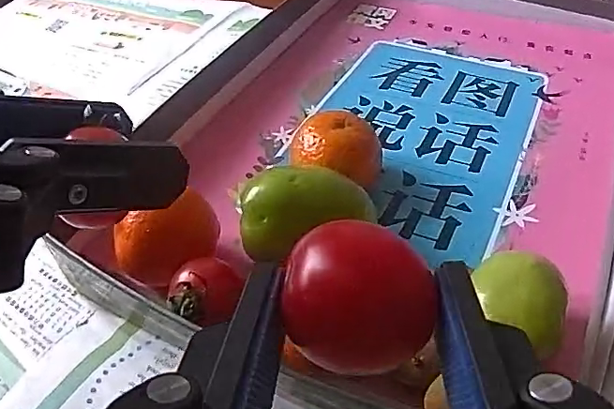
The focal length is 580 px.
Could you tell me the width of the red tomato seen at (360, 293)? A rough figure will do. approx. 3 centimetres
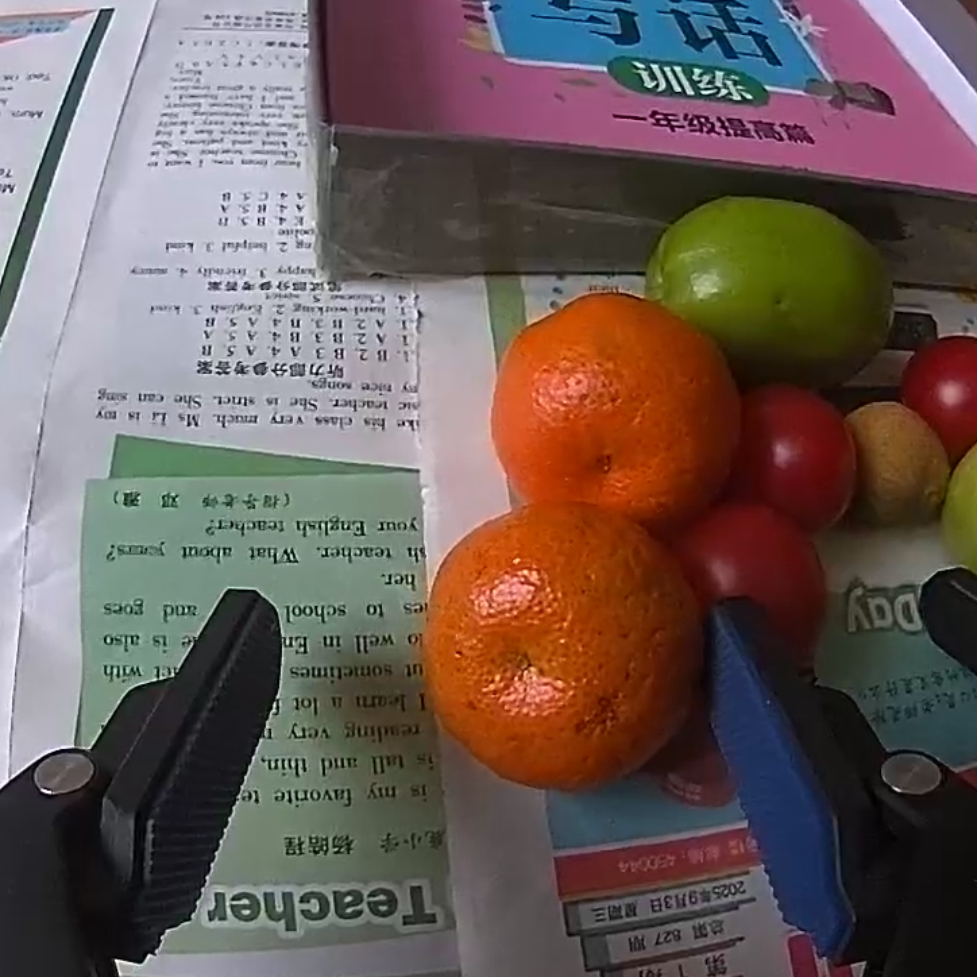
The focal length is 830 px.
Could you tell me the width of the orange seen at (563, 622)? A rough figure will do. approx. 4 centimetres
